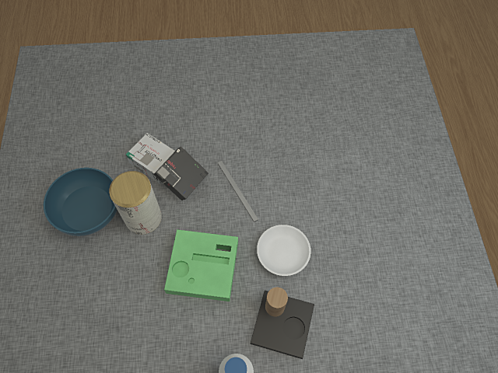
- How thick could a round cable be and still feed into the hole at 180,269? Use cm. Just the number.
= 3
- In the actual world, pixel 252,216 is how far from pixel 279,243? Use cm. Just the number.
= 7
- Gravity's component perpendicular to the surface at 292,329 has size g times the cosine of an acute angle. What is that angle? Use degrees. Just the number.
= 0
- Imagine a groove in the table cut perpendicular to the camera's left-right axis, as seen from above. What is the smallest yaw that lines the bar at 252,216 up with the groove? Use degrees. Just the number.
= 31
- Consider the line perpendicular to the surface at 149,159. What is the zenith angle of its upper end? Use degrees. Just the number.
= 0
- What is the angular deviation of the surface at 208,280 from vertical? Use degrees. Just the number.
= 90
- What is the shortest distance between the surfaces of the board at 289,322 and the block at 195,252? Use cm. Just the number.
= 5
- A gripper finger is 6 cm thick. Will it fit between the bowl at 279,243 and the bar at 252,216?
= no
